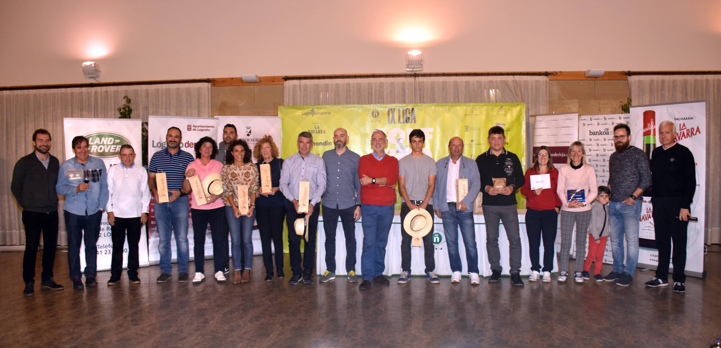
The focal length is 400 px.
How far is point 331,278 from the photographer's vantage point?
14.4ft

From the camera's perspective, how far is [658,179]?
411cm

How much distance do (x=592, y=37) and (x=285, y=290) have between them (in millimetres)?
6469

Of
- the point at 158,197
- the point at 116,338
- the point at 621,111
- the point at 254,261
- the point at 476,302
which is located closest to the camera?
the point at 116,338

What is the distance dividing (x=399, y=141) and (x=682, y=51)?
16.8 ft

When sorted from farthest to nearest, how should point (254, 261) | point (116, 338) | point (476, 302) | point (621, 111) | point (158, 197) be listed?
1. point (621, 111)
2. point (254, 261)
3. point (158, 197)
4. point (476, 302)
5. point (116, 338)

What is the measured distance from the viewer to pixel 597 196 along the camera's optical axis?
4344mm

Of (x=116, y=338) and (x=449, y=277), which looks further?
(x=449, y=277)

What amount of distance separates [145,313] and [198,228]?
1067 millimetres

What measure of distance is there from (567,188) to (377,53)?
13.1 feet

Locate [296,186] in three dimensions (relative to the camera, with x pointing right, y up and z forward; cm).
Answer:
(-66, -13, 417)

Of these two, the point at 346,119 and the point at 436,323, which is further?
the point at 346,119

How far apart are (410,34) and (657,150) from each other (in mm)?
4138

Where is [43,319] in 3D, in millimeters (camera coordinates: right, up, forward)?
(-2677, -1232, 3383)

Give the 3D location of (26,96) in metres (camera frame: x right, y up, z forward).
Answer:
(-6.09, 1.41, 7.29)

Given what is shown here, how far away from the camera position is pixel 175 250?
548 centimetres

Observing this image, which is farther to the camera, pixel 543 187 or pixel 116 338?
pixel 543 187

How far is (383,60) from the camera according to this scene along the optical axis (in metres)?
6.98

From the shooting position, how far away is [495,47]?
6.87 metres

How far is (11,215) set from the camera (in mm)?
7176

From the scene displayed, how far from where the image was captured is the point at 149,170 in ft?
14.6

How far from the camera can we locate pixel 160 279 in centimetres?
443

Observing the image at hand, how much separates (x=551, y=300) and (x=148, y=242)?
4920mm
